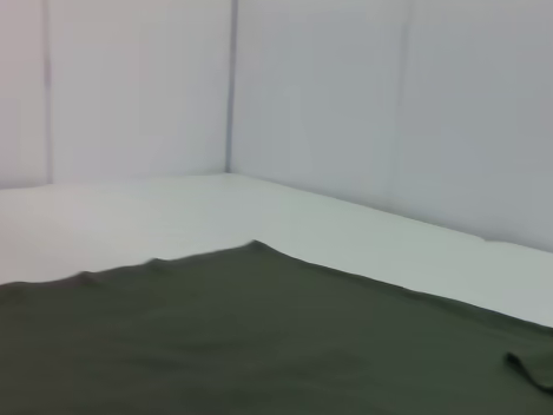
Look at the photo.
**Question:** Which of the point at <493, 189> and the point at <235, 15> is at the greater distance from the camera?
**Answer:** The point at <235, 15>

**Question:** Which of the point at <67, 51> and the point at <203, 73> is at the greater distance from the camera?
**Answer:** The point at <203, 73>

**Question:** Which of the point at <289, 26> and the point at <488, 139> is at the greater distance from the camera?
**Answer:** The point at <289, 26>

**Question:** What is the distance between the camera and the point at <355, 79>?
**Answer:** Approx. 1181 millimetres

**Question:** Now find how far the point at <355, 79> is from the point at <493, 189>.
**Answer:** Approx. 296 millimetres

